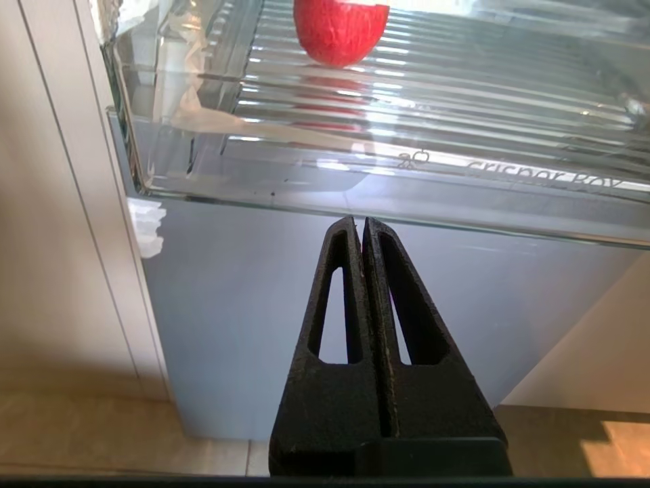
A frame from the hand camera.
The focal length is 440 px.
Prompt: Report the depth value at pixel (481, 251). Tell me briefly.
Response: The depth at pixel (481, 251) is 0.53 m.

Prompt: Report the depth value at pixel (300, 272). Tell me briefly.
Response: The depth at pixel (300, 272) is 0.55 m.

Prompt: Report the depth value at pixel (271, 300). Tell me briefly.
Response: The depth at pixel (271, 300) is 0.59 m.

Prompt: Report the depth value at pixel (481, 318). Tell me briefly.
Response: The depth at pixel (481, 318) is 0.64 m.

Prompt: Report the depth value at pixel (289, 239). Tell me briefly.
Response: The depth at pixel (289, 239) is 0.51 m.

